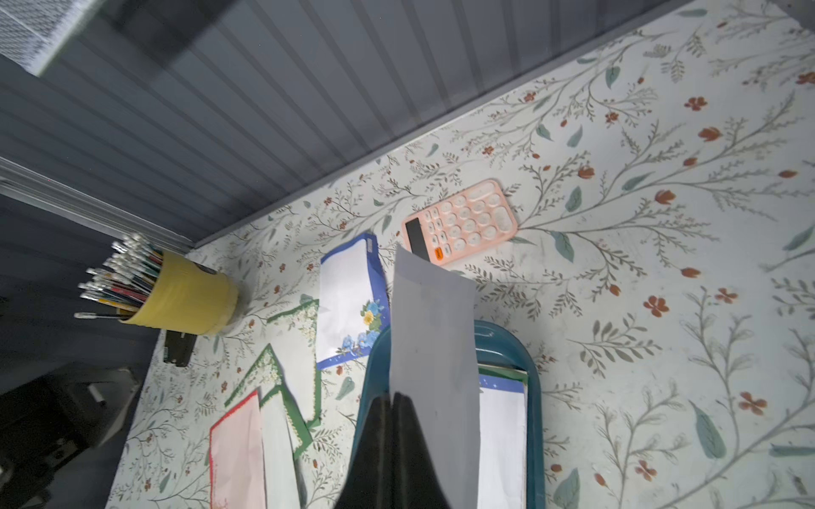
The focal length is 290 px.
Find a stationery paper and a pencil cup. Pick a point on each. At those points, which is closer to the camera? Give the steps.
Stationery paper: pixel (355, 311), depth ≈ 41.2 cm
Pencil cup: pixel (191, 303), depth ≈ 45.9 cm
Depths: 41.2 < 45.9
Closer to the camera: stationery paper
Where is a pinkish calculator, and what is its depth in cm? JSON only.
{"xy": [462, 225], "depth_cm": 37.4}
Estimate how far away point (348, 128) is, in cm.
53.0
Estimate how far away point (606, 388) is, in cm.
25.4
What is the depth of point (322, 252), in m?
0.507
